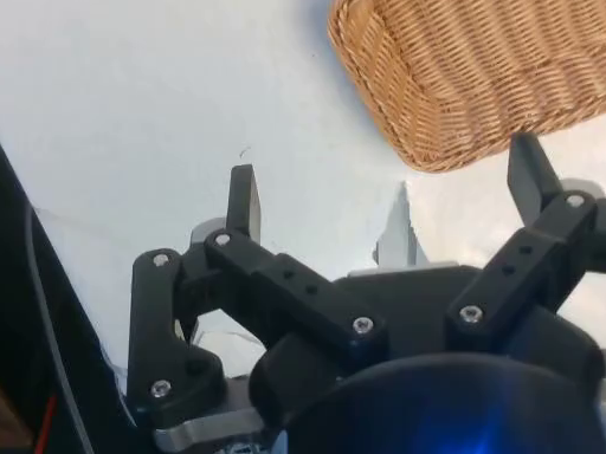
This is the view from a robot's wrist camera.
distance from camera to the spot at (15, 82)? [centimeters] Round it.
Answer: That's 62 cm.
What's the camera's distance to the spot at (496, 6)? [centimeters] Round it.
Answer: About 55 cm.
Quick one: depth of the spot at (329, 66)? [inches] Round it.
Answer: I'd say 24 in.
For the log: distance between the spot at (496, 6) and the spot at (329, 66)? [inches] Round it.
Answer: Approximately 5 in.
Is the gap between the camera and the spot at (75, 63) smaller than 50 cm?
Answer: Nope
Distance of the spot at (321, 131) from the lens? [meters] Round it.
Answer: Its depth is about 0.65 m.
